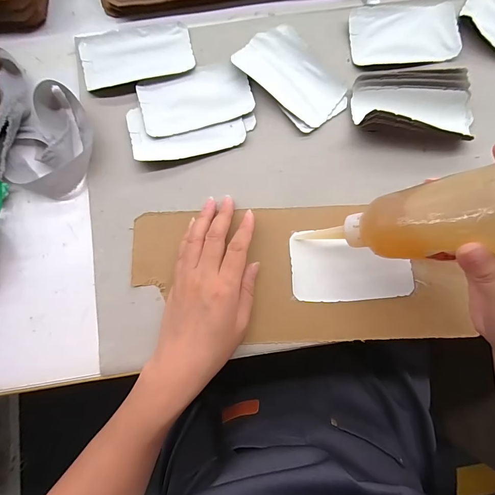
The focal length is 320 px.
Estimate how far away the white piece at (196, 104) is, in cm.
33.9
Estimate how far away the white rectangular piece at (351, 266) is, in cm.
31.6
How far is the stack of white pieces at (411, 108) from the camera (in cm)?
32.7
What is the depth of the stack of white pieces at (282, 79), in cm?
34.0
